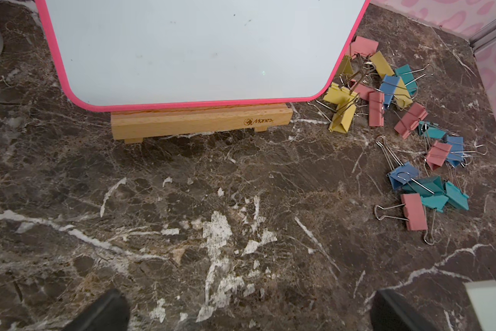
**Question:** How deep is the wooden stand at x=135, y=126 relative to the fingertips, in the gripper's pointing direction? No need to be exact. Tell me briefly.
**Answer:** 16 cm in the pointing direction.

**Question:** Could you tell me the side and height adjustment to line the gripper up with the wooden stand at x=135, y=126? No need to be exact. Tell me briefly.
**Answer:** Roughly 10 cm to the left and 0 cm up.

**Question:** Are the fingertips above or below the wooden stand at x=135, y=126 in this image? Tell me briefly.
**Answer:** The fingertips appear below the wooden stand at x=135, y=126 in the image.

